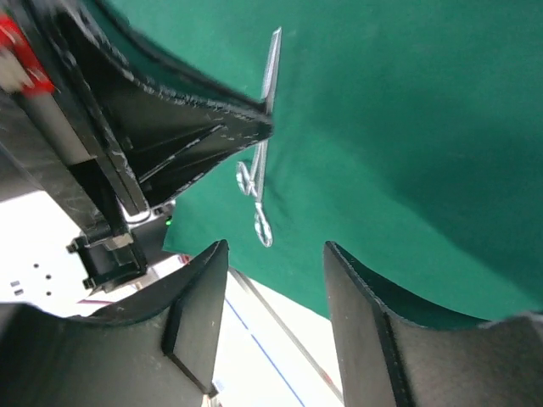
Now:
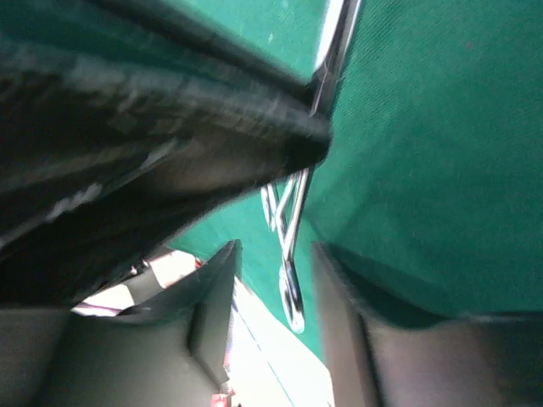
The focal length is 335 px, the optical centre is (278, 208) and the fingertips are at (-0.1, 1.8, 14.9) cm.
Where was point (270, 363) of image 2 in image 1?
[255, 337]
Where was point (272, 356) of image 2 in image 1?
[257, 328]
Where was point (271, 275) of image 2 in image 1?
[251, 244]
